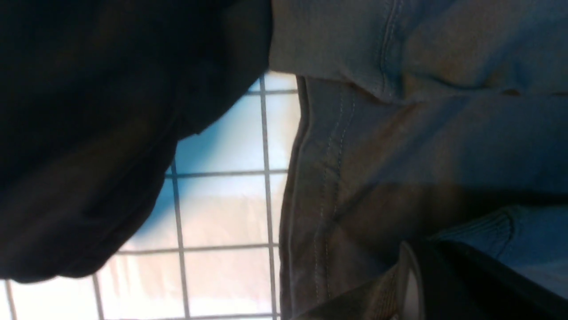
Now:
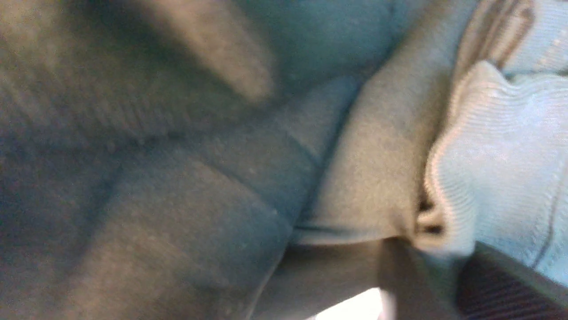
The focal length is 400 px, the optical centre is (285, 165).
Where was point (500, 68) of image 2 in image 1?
out of view
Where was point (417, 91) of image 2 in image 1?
out of view
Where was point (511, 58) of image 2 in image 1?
out of view
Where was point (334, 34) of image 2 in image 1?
out of view
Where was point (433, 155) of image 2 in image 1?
out of view
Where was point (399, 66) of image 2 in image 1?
out of view
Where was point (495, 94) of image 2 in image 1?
out of view
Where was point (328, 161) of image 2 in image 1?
out of view
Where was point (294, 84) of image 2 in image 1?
out of view
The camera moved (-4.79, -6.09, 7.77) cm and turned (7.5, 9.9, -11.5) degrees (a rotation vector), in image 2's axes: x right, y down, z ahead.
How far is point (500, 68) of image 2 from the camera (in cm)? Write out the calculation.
In image 1: out of view, so can't triangulate
Estimated depth ≈ 10.0 cm
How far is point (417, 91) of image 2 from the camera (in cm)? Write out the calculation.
In image 1: out of view, so can't triangulate
Estimated depth ≈ 9.6 cm
